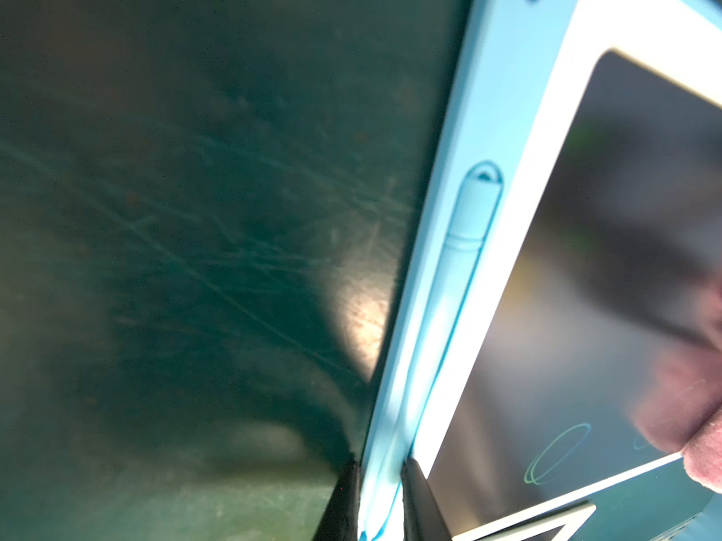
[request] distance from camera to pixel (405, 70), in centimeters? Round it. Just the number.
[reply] 5
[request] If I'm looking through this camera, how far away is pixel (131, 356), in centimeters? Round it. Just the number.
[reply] 6
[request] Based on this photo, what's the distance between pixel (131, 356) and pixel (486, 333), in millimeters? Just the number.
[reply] 78
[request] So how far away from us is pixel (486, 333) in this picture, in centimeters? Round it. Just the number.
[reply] 8
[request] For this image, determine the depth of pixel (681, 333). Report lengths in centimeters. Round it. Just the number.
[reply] 11
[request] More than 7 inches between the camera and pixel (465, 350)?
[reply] No
